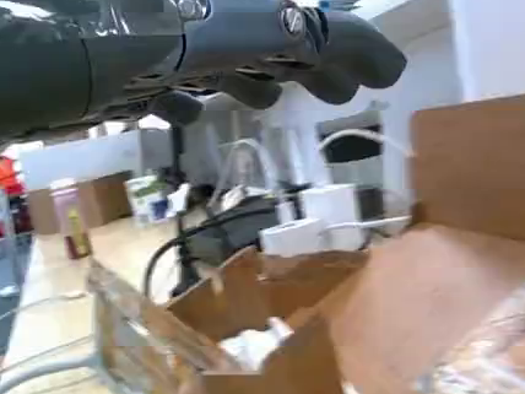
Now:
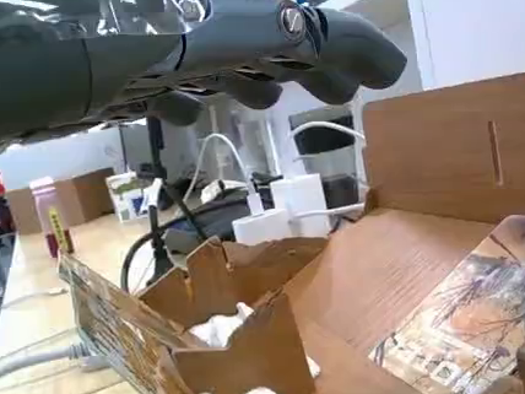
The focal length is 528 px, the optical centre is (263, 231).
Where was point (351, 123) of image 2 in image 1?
[382, 131]
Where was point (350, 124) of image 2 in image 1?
[382, 133]
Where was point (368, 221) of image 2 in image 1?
[412, 237]
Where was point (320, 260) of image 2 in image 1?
[360, 277]
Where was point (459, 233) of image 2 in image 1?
[516, 256]
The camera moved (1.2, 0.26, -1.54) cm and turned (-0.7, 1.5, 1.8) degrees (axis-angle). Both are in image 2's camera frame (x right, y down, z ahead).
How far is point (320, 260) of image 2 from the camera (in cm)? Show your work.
In image 1: (360, 277)
Lens distortion: small
Corrected for the turn = (360, 277) rotated by (0.7, -1.5, -1.8) degrees = (347, 267)
Disparity in x = 347 − 320 = 27 px
Pixels from centre = 347 − 263 = 84 px
Depth = (focal length × move right − pixels from centre × move ahead) / disparity = (528 × 1.2 − 84 × (-1.54)) / 27 = (633.6 − (-129.36)) / 27 = 762.96 / 27 = 28.3 cm
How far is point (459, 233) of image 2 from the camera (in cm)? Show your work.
In image 1: (516, 256)
Lens distortion: small
Corrected for the turn = (516, 256) rotated by (0.7, -1.5, -1.8) degrees = (500, 242)
Disparity in x = 500 − 459 = 41 px
Pixels from centre = 500 − 263 = 237 px
Depth = (focal length × move right − pixels from centre × move ahead) / disparity = (528 × 1.2 − 237 × (-1.54)) / 41 = (633.6 − (-364.98)) / 41 = 998.58 / 41 = 24.4 cm
